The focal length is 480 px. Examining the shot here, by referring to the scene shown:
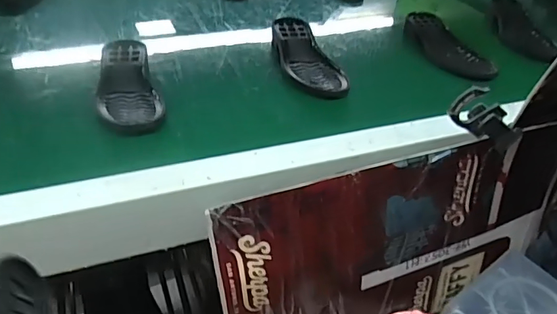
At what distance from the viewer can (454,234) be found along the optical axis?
618 mm

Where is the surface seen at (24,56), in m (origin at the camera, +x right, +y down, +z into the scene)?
(-0.366, -0.145, 0.686)

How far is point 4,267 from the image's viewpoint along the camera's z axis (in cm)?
25.1

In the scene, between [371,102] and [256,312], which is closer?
[256,312]

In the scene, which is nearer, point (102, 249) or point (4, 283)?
point (4, 283)

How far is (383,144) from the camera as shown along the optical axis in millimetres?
541

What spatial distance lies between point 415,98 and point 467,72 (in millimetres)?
117

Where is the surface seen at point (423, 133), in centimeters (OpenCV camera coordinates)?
(17.1, -2.7, 56.0)

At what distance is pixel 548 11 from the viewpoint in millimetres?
1114

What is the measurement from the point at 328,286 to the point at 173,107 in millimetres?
289

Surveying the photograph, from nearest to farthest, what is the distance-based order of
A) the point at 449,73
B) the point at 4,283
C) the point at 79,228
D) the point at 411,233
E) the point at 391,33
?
the point at 4,283, the point at 79,228, the point at 411,233, the point at 449,73, the point at 391,33

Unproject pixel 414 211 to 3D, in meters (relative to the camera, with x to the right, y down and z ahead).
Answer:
(0.162, 0.065, 0.566)

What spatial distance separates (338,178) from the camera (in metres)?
0.503

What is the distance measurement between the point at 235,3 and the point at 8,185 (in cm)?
54.9

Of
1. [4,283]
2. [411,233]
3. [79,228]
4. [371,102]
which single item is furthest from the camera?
[371,102]

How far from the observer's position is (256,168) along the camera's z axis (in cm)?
50.0

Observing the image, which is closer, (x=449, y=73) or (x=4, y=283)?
(x=4, y=283)

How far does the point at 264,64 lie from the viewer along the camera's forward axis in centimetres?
69.6

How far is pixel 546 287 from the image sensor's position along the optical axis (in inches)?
22.22

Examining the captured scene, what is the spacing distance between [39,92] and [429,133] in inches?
19.00

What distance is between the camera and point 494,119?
0.513 metres

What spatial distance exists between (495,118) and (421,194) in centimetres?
11.6

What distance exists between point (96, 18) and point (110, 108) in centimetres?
30.1
